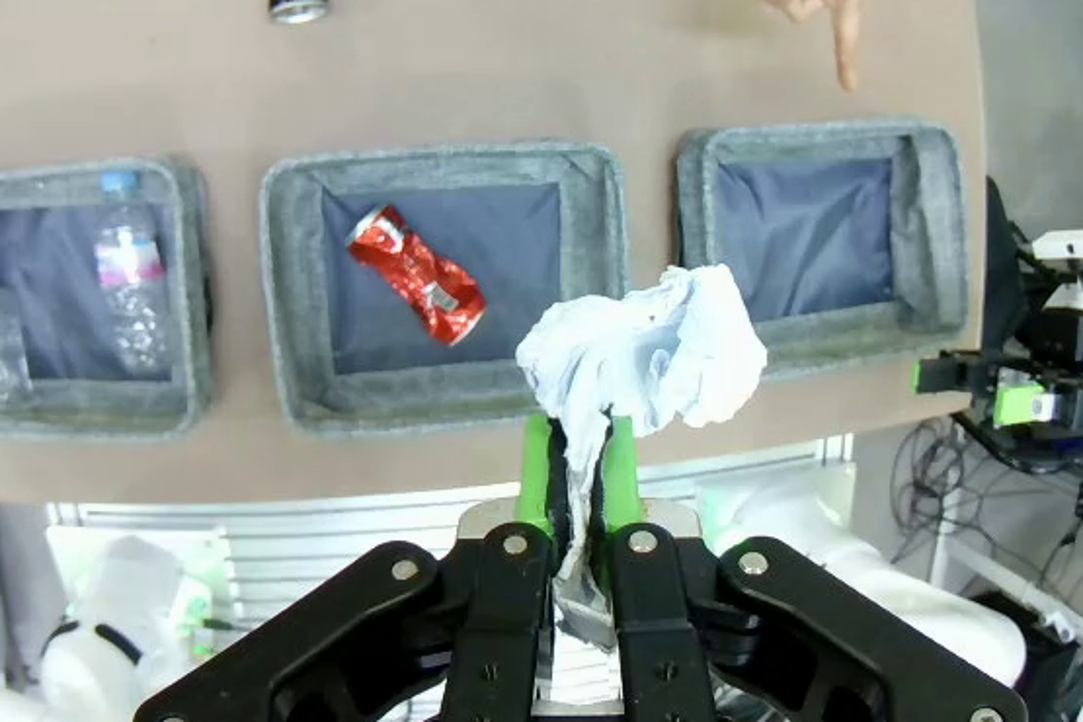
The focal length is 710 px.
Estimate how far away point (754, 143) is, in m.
0.611
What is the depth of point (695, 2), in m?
0.633
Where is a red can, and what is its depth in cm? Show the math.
Location: (445, 297)
Opposite edges: (364, 216), (472, 327)
Size in pixels = √((472 − 364)² + (327 − 216)²) = 155 px
True size ≈ 12.5 cm
Depth = focal length × true size / size in pixels = 710 × 12.5 / 155 = 57.3 cm
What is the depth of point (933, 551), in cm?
192.7
